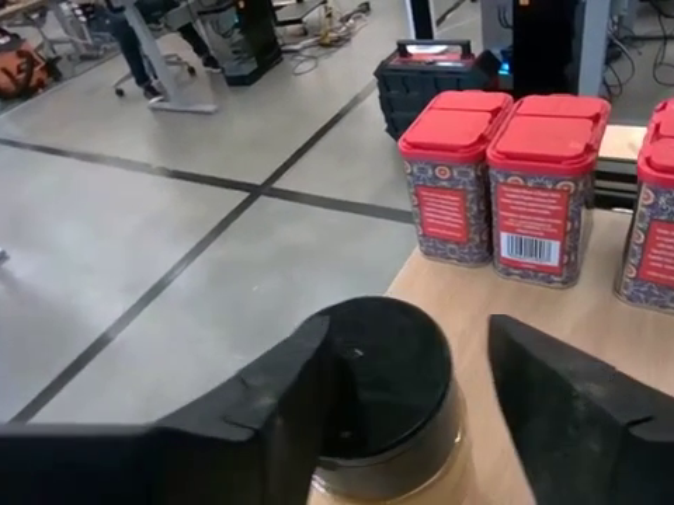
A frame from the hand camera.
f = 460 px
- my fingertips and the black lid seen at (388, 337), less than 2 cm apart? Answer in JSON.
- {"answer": true}
